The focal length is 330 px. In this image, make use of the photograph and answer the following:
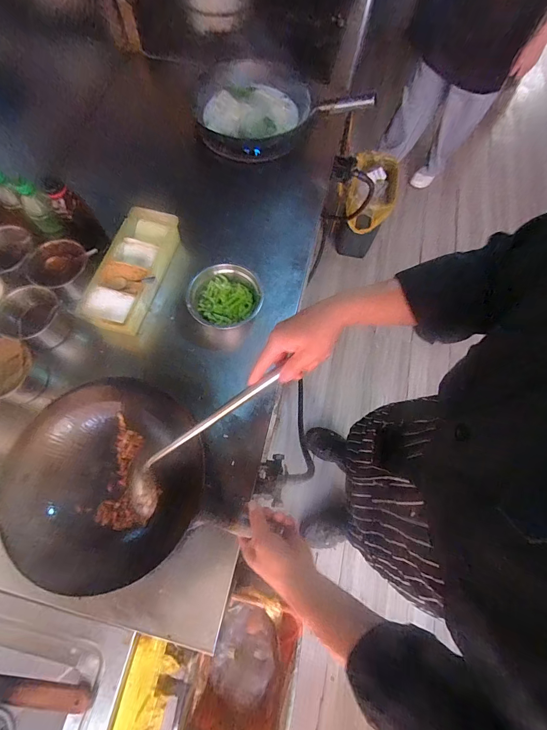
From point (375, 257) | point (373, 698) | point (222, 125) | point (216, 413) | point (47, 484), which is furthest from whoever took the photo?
point (375, 257)

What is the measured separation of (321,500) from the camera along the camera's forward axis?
130.1cm

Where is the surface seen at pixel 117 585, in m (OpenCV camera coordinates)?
(-0.273, 0.383, 0.581)

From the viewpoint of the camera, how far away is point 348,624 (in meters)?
0.404

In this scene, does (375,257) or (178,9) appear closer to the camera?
(178,9)

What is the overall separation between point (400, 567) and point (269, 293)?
0.610m

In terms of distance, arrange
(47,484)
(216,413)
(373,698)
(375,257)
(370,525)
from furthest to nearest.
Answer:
(375,257) → (370,525) → (47,484) → (216,413) → (373,698)

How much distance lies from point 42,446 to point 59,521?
14.2cm

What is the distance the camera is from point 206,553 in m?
0.632

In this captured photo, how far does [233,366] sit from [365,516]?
1.410ft

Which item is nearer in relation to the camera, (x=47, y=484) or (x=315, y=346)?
(x=315, y=346)

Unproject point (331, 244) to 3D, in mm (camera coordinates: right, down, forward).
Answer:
(299, -621, 1722)

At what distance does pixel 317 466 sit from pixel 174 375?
861 mm

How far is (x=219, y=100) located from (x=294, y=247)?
50.2cm

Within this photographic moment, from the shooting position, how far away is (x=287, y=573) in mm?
442

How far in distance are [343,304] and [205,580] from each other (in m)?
0.552

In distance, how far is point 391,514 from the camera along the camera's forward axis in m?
0.555

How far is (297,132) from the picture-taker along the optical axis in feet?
3.084

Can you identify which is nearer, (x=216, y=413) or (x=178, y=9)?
(x=216, y=413)

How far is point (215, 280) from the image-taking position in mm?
780

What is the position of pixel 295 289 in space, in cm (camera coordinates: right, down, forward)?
(5.4, -18.7, 82.8)

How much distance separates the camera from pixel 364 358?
141.7cm

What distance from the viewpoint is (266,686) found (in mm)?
896
